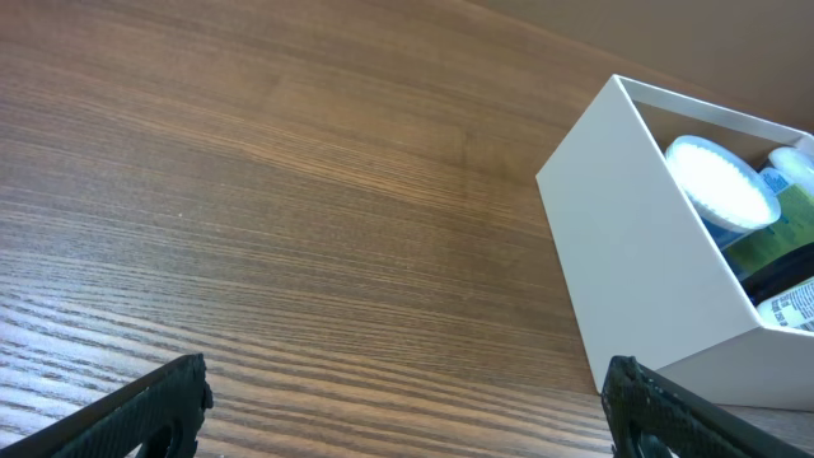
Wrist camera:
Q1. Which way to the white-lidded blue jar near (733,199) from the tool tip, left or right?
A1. Right

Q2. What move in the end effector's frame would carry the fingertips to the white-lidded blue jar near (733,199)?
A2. 21.5 centimetres right / 2.9 centimetres down / 18.2 centimetres forward

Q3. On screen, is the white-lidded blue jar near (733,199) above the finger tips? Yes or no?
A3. Yes

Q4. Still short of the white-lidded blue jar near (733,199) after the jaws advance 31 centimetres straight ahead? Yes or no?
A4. No

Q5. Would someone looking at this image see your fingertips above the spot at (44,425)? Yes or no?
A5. Yes

